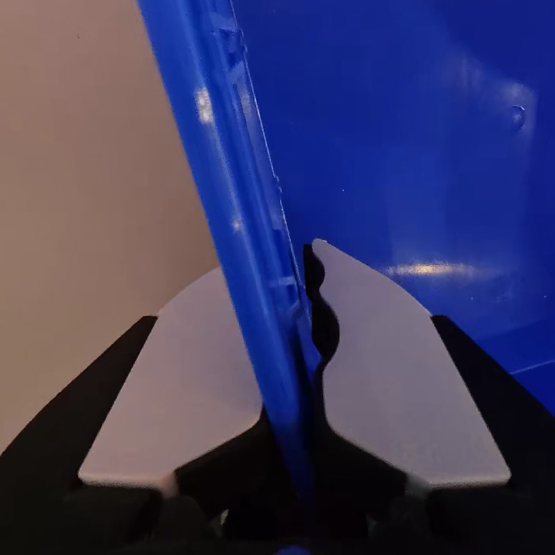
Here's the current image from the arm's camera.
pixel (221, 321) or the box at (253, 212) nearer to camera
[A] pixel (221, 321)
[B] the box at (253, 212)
B
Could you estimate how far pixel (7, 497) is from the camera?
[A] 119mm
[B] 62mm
B
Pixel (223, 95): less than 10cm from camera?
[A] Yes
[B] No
A
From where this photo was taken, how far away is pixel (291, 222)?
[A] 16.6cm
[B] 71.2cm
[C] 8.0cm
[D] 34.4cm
A
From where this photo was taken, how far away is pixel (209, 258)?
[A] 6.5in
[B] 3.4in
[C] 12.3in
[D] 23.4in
A
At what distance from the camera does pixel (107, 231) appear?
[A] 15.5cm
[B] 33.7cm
A
